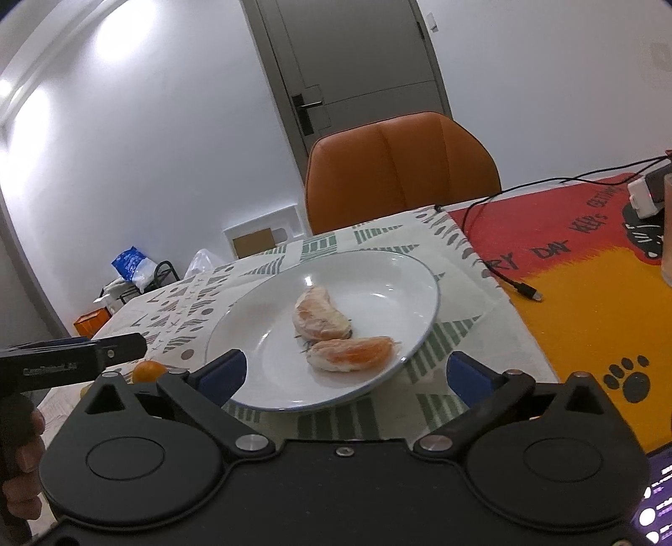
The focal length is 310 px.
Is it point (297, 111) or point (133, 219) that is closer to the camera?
point (297, 111)

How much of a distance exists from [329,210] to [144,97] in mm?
1589

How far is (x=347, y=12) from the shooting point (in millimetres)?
1199

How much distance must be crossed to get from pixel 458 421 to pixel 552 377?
13.8cm

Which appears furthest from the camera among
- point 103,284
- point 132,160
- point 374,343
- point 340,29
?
point 103,284

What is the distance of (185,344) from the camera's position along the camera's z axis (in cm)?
32.8

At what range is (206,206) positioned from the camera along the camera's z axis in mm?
1663

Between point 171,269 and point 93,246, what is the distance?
736mm

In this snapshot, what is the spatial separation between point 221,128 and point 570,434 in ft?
5.911

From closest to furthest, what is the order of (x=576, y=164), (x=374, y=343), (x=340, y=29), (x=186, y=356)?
(x=374, y=343) < (x=186, y=356) < (x=576, y=164) < (x=340, y=29)

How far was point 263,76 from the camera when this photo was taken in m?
1.352

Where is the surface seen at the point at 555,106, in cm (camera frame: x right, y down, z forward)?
(61.0, -49.9, 65.5)

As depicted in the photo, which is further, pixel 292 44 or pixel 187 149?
pixel 187 149

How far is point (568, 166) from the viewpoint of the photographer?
718mm

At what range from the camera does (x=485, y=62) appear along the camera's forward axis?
90.3 cm

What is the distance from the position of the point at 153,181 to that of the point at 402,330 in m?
1.892

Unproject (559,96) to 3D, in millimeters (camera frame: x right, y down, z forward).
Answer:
(601, -507, 613)

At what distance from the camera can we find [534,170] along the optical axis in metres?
0.920

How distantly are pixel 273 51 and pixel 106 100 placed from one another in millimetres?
1119

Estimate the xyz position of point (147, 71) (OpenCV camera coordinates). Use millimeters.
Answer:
(-1149, -1200, 1252)

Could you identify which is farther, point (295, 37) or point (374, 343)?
point (295, 37)

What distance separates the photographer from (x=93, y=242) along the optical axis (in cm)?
171.0

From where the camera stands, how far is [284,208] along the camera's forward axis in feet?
5.471
